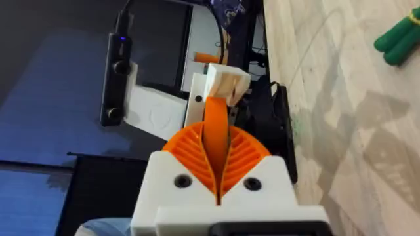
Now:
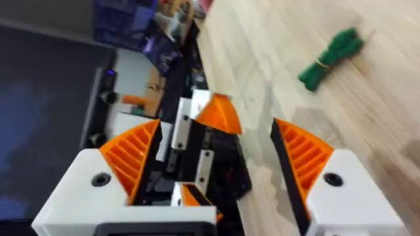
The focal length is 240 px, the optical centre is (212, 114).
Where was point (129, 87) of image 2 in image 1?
[202, 45]
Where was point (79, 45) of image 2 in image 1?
[157, 2]
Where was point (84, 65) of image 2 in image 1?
[161, 22]
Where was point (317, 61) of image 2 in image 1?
[411, 18]
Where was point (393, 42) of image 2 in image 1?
out of view
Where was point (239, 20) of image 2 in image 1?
out of view
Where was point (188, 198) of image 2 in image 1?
hidden
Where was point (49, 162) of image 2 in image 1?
hidden
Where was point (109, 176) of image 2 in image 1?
on the gripper
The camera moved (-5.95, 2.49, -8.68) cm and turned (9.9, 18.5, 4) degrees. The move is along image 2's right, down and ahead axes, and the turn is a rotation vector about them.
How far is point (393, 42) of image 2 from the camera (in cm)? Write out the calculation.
Match in image 1: out of view, so can't triangulate
Depth by eye ≈ 27.1 cm
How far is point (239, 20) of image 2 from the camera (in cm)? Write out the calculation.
Match in image 1: out of view, so can't triangulate
Depth by eye ≈ 59.6 cm
